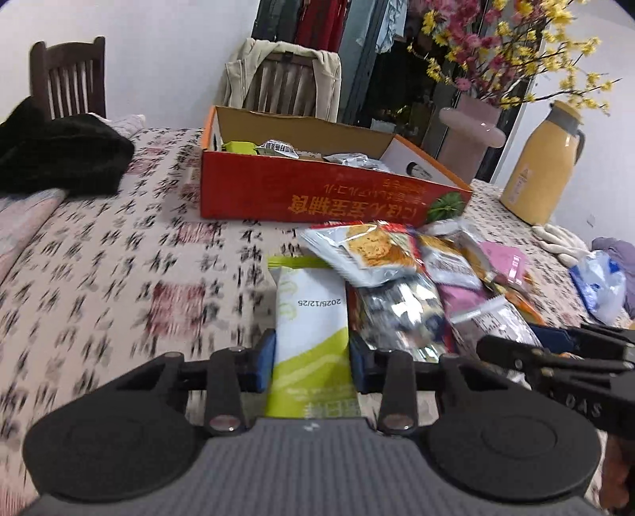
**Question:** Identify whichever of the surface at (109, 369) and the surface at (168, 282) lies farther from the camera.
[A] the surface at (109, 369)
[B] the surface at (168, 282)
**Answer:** B

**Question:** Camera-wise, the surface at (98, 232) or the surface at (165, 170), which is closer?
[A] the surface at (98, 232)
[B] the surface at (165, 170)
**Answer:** A

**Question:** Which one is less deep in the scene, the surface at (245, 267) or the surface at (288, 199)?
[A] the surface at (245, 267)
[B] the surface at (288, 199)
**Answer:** A

